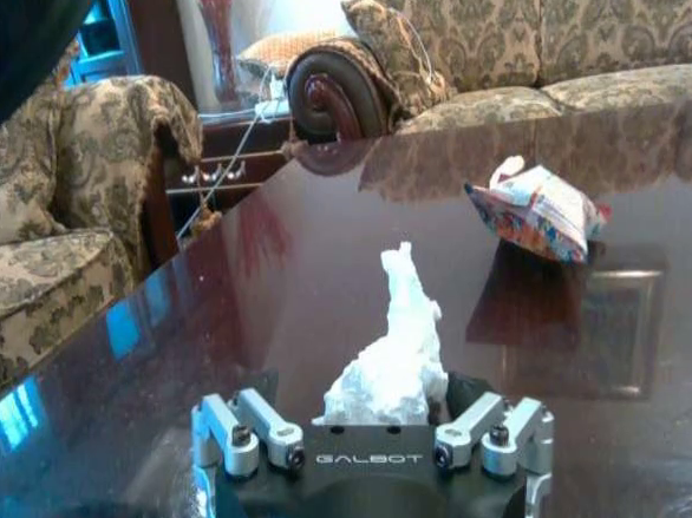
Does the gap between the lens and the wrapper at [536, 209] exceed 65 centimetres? no
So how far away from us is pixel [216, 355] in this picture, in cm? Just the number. 25
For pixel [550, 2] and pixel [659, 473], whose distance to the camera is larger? pixel [550, 2]
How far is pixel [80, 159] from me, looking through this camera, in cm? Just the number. 86
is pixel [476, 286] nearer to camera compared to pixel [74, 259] yes
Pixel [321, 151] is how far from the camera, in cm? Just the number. 76
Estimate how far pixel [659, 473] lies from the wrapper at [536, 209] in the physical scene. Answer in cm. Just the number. 15
